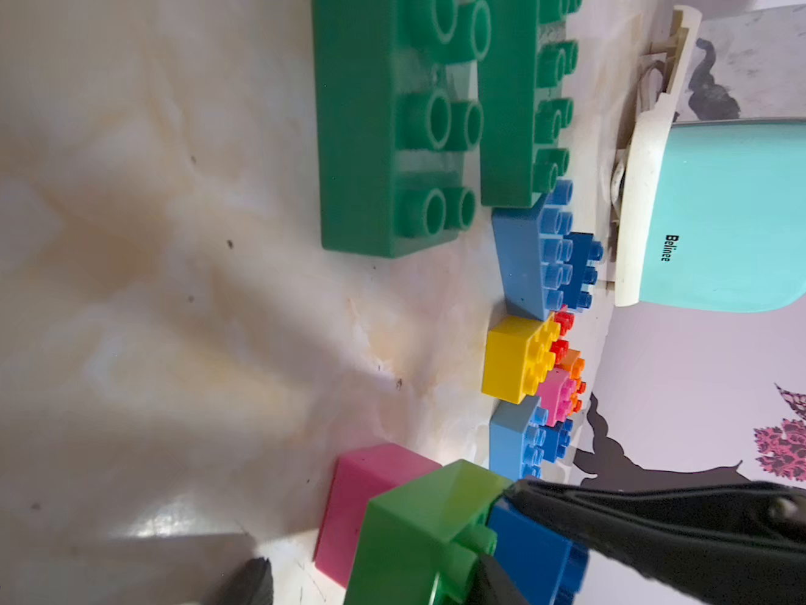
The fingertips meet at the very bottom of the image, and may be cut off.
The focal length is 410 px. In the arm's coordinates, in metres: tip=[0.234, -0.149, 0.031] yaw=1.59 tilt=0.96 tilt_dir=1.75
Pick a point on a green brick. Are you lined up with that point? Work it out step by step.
Green brick: pixel (408, 572)
Where the gripper would land if lowered straight down: (364, 583)
Offset right in the image ≈ -0.001 m
Offset up in the image ≈ 0.012 m
Image right, in the arm's axes = (cos(yaw), sin(yaw)) = (cos(1.59), sin(1.59)) = (-0.019, 1.000)
Image up, in the arm's axes = (-sin(yaw), cos(yaw)) = (-1.000, -0.019)
Move = offset right × image right + offset up × image up = -0.001 × (-0.019, 1.000) + 0.012 × (-1.000, -0.019) = (-0.012, -0.001) m
Goal = tip + move = (0.234, -0.149) + (-0.012, -0.001) = (0.222, -0.150) m
Length of the move = √((-0.012)² + (-0.001)²) = 0.012 m
Lined up (within 0.02 m)? 0.012 < 0.02, so yes
